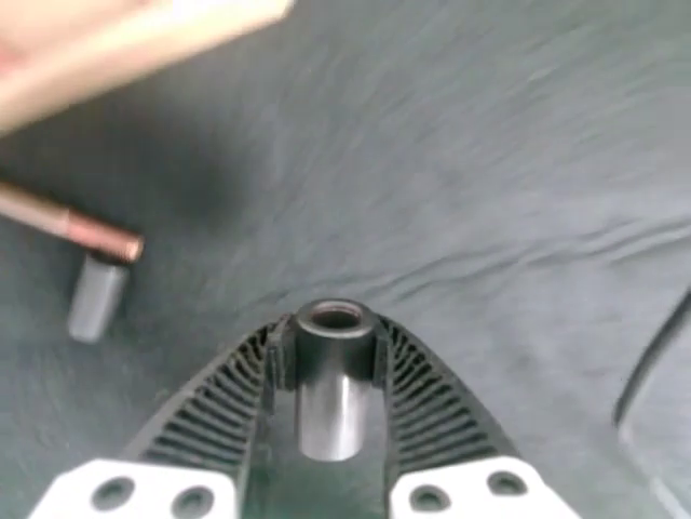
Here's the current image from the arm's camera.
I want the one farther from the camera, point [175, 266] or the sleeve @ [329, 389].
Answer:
point [175, 266]
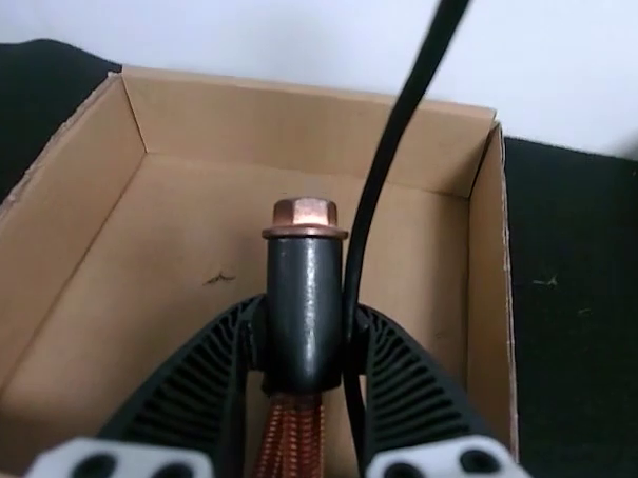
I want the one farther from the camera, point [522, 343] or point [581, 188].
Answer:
point [581, 188]
